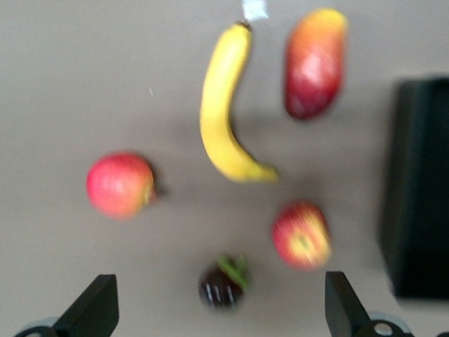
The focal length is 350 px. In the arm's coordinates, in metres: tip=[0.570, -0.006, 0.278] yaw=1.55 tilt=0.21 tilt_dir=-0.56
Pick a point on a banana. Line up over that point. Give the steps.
Banana: pixel (229, 158)
Spot straight below the gripper: (262, 136)
Error right in the picture ≈ -0.037 m
Error up in the picture ≈ -0.019 m
Picture right, in the arm's axes = (cos(yaw), sin(yaw)) = (cos(1.55), sin(1.55)) = (0.021, 1.000)
Picture up, in the arm's axes = (-sin(yaw), cos(yaw)) = (-1.000, 0.021)
Move = error right × picture right + error up × picture up = -0.037 × (0.021, 1.000) + (-0.019) × (-1.000, 0.021) = (0.018, -0.037) m
New position = tip + move = (0.570, -0.006) + (0.018, -0.037) = (0.588, -0.043) m
Distance to move = √(0.018² + (-0.037)²) = 0.041 m
Lined up before the move (within 0.02 m)? 0.041 ≥ 0.02, so no
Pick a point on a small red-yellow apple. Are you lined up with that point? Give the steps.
Small red-yellow apple: pixel (301, 237)
Spot straight below the gripper: (262, 136)
Error right in the picture ≈ 0.047 m
Error up in the picture ≈ -0.105 m
Picture right, in the arm's axes = (cos(yaw), sin(yaw)) = (cos(1.55), sin(1.55)) = (0.021, 1.000)
Picture up, in the arm's axes = (-sin(yaw), cos(yaw)) = (-1.000, 0.021)
Move = error right × picture right + error up × picture up = 0.047 × (0.021, 1.000) + (-0.105) × (-1.000, 0.021) = (0.106, 0.045) m
New position = tip + move = (0.570, -0.006) + (0.106, 0.045) = (0.676, 0.039) m
Distance to move = √(0.106² + 0.045²) = 0.115 m
Lined up (within 0.02 m)? 0.115 ≥ 0.02, so no
